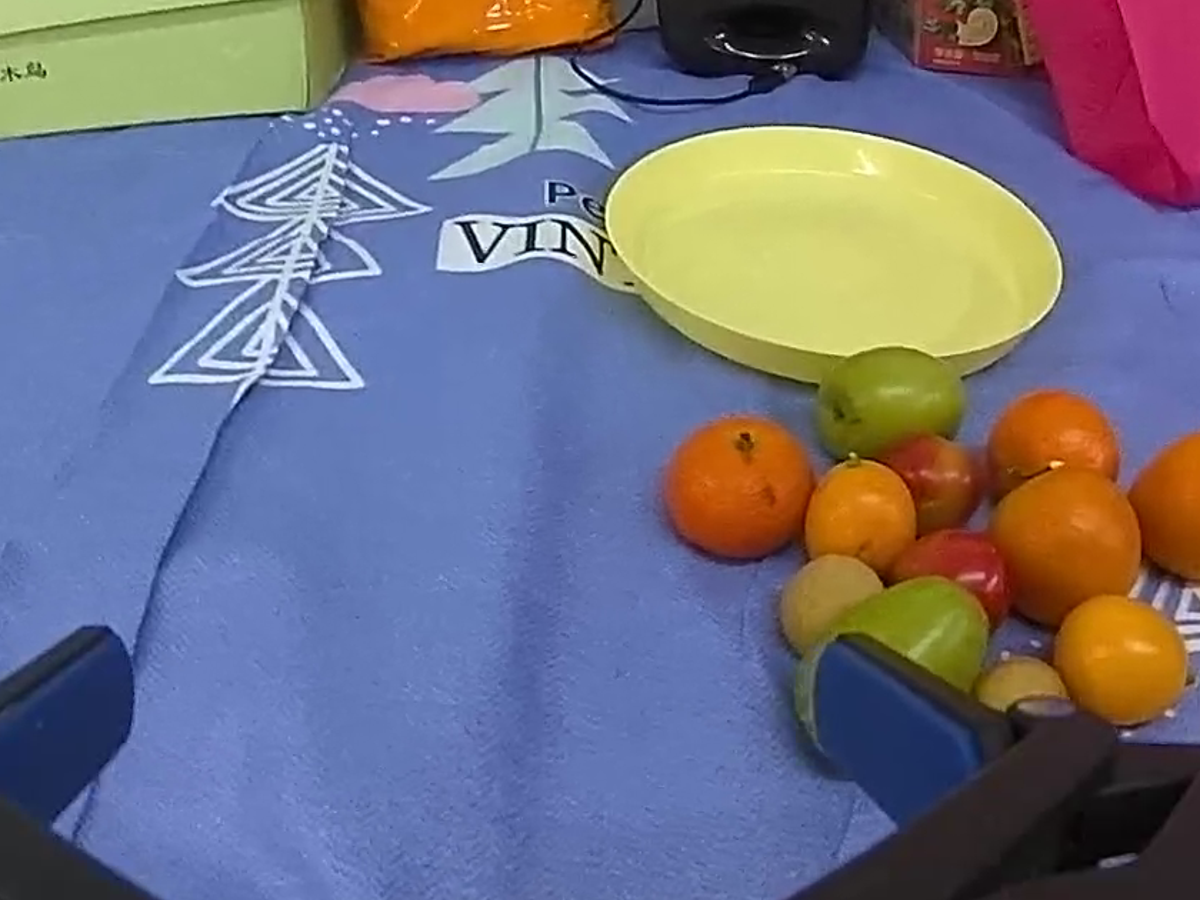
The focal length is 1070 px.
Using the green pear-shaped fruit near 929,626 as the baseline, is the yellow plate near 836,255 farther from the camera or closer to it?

farther

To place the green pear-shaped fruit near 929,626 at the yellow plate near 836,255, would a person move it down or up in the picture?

up

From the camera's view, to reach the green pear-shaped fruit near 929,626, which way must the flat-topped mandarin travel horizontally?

right

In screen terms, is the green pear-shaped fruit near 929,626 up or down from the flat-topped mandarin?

down

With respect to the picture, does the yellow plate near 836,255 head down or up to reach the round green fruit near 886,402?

down

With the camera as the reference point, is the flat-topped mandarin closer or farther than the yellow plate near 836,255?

closer

